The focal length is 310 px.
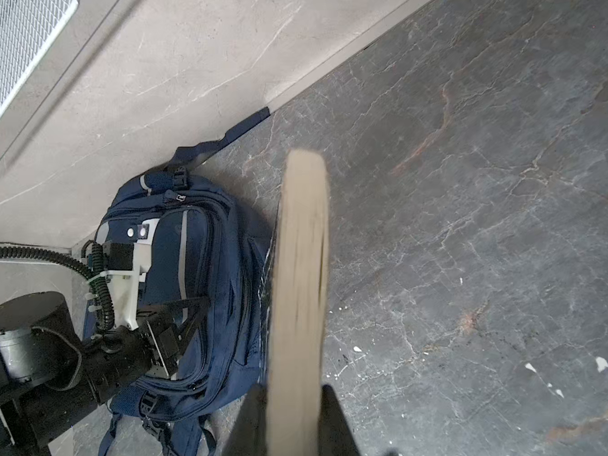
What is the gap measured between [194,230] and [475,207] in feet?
1.161

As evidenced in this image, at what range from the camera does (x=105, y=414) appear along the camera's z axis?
1.984ft

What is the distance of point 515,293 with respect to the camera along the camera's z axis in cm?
29.3

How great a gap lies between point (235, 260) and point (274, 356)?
329 millimetres

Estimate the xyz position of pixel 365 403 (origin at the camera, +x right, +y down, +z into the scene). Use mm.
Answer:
(68, 185, 349)

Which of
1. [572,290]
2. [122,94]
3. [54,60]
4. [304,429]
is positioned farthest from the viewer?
[122,94]

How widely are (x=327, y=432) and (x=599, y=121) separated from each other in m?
0.350

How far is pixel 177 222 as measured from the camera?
1.493 ft

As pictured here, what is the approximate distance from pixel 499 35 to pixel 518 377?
1.032 feet

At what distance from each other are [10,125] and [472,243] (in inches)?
24.00

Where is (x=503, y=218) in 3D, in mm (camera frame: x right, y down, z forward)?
(193, -9, 303)

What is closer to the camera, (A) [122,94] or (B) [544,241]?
(B) [544,241]

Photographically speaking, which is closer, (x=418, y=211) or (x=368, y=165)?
(x=418, y=211)

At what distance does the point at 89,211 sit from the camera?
65.8 cm

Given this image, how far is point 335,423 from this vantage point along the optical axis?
0.073m

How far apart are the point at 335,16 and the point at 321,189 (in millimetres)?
391

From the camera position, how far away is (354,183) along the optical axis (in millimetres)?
387

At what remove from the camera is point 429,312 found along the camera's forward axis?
327 mm

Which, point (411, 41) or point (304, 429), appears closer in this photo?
point (304, 429)

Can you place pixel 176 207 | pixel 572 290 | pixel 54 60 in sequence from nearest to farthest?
pixel 572 290 < pixel 54 60 < pixel 176 207

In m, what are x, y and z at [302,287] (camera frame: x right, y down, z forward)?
(-0.001, 0.015, 0.080)

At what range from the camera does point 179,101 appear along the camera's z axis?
0.453 meters

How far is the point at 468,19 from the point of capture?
0.337m
